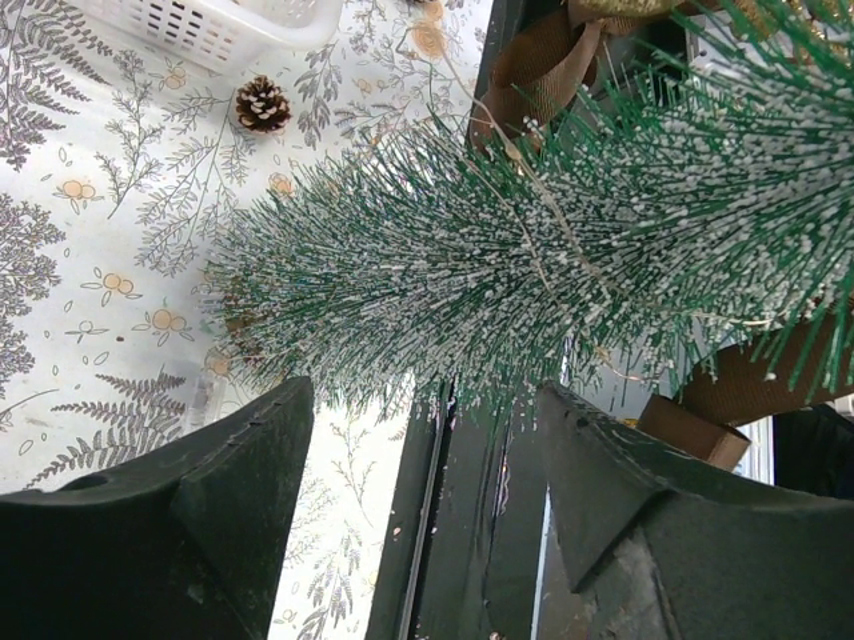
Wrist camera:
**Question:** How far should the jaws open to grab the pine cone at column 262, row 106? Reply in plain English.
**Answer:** I'd say 36 millimetres.

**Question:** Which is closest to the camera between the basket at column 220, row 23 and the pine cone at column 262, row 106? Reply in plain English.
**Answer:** It looks like the basket is nearer.

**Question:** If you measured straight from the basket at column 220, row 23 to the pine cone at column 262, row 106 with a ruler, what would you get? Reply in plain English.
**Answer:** About 81 millimetres, straight-line.

